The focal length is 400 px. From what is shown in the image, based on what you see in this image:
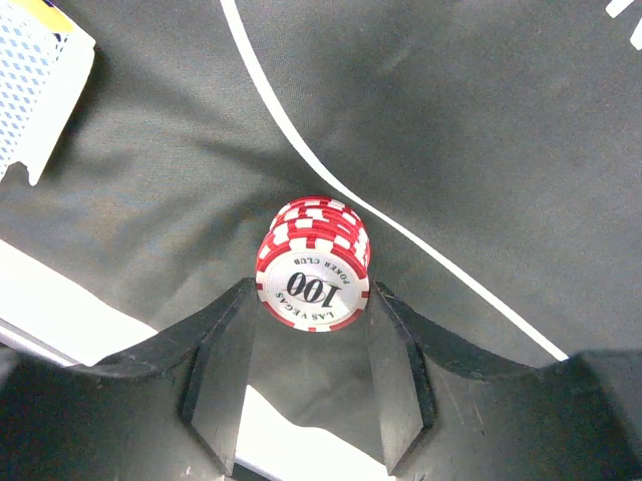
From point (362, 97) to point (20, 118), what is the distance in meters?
0.113

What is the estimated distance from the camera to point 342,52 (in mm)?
124

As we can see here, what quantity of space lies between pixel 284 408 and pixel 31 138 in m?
0.178

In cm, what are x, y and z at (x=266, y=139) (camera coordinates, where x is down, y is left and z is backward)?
(-3.6, 1.9, -14.3)

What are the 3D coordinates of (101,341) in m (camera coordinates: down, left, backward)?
(0.056, 0.119, -0.215)

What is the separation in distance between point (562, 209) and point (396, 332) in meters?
0.092

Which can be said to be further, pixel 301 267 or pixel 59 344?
pixel 59 344

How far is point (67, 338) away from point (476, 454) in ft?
0.755

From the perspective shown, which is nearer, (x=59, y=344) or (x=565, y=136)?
(x=565, y=136)

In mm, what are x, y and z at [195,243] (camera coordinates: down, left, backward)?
(2, 54, -171)

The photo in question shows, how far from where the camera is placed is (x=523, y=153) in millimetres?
134

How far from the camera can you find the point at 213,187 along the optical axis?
0.156m

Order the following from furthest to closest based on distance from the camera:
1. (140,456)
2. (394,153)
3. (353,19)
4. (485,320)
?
(485,320) → (394,153) → (353,19) → (140,456)

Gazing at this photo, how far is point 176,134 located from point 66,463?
12.3 cm

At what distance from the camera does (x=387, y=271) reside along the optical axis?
0.167 m

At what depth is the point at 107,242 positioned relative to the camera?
17.7 cm

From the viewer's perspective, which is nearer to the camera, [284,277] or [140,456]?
[140,456]

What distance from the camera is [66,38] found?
0.121 meters

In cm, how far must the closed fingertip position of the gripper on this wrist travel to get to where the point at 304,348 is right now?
6.0

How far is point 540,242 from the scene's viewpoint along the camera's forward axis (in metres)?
0.151

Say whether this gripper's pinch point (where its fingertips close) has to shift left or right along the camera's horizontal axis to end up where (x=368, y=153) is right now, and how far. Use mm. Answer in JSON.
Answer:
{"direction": "right", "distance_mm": 21}

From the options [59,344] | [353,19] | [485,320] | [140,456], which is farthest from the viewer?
[59,344]

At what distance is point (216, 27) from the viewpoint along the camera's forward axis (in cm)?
12.5

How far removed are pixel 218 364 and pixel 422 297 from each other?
0.105 meters

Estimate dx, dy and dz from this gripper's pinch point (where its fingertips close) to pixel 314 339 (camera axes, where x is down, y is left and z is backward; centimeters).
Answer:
(3.0, -0.1, -4.4)

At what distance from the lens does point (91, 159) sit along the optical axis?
15.6 centimetres

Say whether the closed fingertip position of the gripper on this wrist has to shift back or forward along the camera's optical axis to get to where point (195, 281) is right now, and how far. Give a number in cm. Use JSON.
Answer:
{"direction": "forward", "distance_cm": 3.3}
